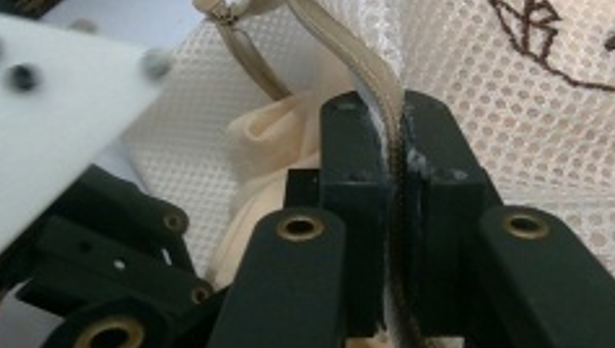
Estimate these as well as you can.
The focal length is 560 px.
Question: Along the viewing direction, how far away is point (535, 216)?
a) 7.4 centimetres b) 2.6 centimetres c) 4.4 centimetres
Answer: a

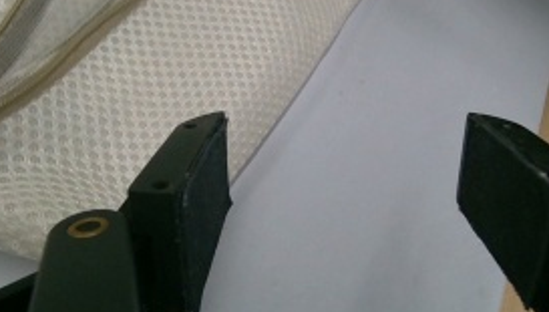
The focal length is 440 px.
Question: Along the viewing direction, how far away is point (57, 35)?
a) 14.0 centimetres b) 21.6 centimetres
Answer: a

